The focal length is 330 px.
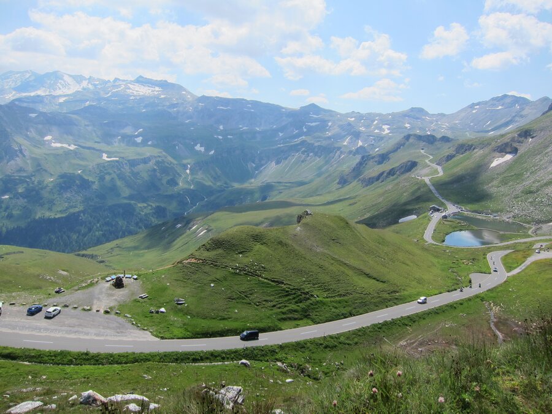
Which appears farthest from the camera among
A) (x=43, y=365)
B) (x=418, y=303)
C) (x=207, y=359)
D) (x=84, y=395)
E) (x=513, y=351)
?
(x=418, y=303)

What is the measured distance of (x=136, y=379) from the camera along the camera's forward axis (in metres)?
34.9

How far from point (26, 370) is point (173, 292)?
89.2 ft

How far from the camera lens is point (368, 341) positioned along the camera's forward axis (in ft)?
182

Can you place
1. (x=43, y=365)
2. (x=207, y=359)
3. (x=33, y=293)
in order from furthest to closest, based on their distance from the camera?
(x=33, y=293), (x=207, y=359), (x=43, y=365)

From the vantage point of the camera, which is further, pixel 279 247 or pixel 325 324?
pixel 279 247

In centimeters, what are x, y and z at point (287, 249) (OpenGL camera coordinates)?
(289, -1023, -7994)

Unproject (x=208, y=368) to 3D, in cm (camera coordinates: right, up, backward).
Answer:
(-866, -2061, -4225)

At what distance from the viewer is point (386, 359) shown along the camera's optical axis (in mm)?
14031

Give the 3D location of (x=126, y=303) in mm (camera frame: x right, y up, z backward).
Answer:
(-26095, -16825, -57781)

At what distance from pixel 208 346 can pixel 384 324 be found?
32.8 m

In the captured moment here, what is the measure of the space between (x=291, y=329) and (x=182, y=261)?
2941 cm

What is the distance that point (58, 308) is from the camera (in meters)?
52.2

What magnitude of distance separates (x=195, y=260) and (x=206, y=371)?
33267 millimetres

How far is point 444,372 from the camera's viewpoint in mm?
12672

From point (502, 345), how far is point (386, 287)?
215 ft

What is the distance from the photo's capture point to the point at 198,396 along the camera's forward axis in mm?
11086

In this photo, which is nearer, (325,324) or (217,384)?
(217,384)

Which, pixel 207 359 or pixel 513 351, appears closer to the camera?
pixel 513 351

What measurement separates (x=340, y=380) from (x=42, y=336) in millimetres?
47787

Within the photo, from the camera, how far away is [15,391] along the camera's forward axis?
27.5 m

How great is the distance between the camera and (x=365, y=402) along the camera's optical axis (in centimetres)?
1114

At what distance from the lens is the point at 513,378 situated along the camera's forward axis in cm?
1209
